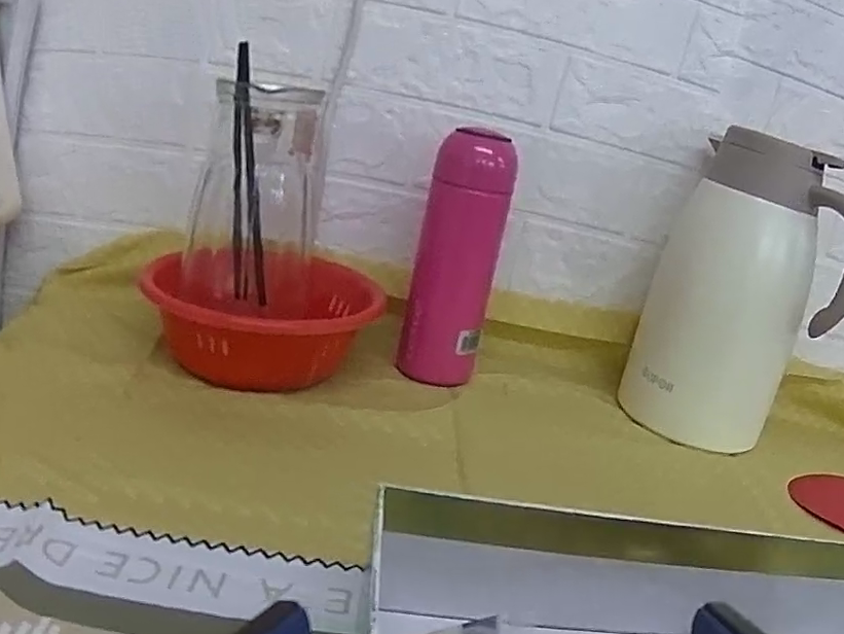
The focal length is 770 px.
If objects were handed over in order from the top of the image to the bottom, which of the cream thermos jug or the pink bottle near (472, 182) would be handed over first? The pink bottle
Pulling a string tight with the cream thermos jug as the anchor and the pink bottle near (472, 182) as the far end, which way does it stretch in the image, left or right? Left
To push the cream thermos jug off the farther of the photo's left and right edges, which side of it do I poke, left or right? Right
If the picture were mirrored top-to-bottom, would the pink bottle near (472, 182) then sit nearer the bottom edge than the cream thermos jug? Yes
